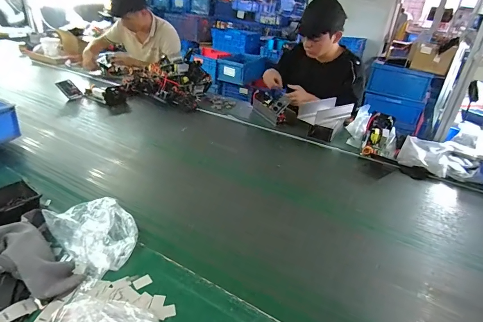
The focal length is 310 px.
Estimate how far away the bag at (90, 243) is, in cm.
66.1
